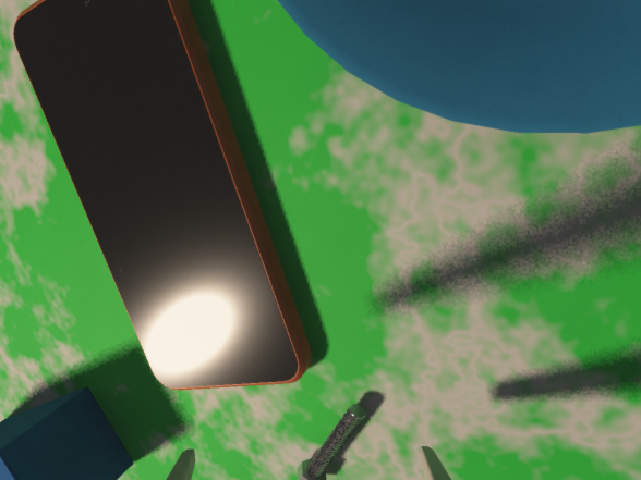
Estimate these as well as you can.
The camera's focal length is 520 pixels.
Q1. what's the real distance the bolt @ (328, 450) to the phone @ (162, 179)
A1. 107 mm

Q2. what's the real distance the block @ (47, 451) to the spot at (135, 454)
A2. 39 mm

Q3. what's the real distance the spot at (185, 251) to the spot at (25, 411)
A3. 155 mm

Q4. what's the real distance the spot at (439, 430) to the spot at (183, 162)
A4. 117 mm

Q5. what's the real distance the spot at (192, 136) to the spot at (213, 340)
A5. 71 mm

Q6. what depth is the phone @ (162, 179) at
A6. 166 mm

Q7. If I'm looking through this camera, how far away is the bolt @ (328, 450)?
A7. 177 mm

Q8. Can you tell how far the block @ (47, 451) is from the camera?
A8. 209 mm

